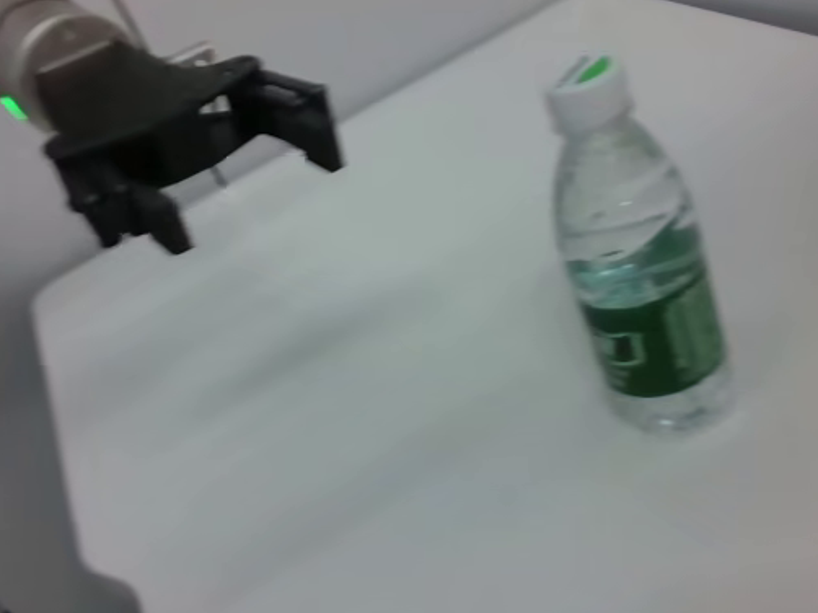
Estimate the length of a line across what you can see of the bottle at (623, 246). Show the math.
Real size: about 5.6 cm
Endpoints: (566, 262), (698, 227)
Size in pixels = sqrt((698 - 566)^2 + (262 - 227)^2) = 137 px
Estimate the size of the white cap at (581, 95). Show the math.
Real size: about 3.0 cm
Endpoints: (551, 110), (624, 75)
Size in pixels = sqrt((624 - 551)^2 + (110 - 75)^2) = 81 px
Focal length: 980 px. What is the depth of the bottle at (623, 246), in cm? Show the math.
Depth = focal length * real size / size in pixels = 980 * 5.6 / 137 = 40.1 cm
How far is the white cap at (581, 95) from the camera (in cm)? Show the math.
Depth = focal length * real size / size in pixels = 980 * 3.0 / 81 = 36.3 cm
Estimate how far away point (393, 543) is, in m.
0.477
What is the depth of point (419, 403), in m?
0.554
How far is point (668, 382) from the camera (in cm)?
44.0
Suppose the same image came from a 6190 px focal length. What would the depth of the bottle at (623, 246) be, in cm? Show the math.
Depth = focal length * real size / size in pixels = 6190 * 5.6 / 137 = 253.0 cm
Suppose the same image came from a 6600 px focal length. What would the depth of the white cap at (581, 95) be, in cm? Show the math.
Depth = focal length * real size / size in pixels = 6600 * 3.0 / 81 = 244.4 cm
